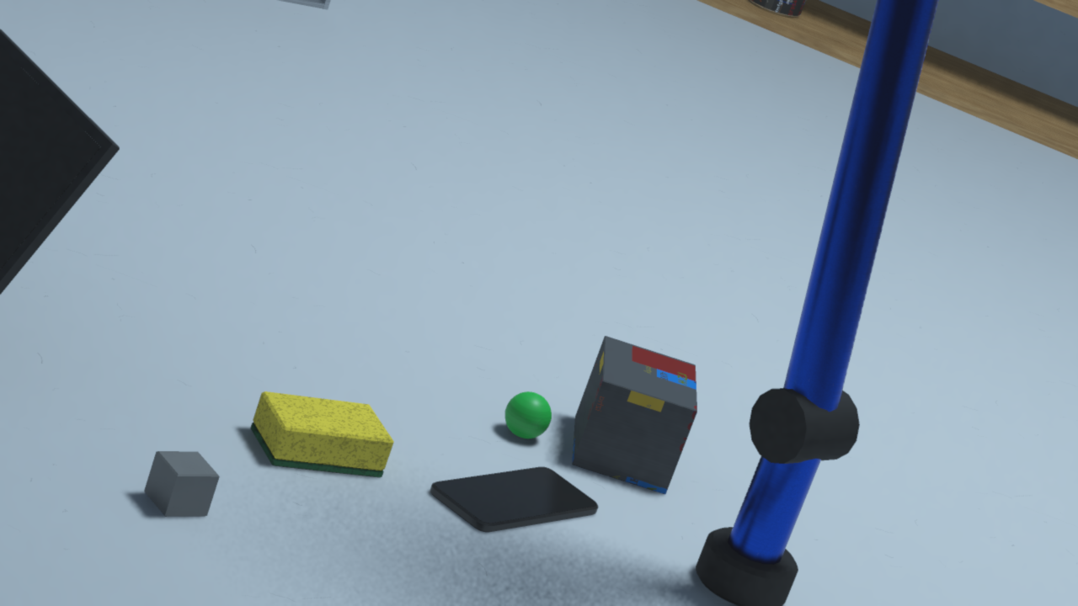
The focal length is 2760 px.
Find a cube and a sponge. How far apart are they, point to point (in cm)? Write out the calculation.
Cube: pixel (181, 483), depth ~ 199.3 cm
Sponge: pixel (321, 434), depth ~ 213.8 cm
Offset across the image ~ 9.4 cm
Depth offset = 213.8 - 199.3 = 14.5 cm
Total distance = sqrt(offset across the image**2 + depth offset**2) = sqrt(9.4**2 + 14.5**2) = 17.3 cm
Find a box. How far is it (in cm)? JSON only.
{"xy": [635, 415], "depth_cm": 230.4}
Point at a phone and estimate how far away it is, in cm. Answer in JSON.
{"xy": [514, 498], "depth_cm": 220.4}
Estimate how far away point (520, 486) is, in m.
2.23
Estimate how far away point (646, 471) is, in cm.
232.2
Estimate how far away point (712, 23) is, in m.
3.88
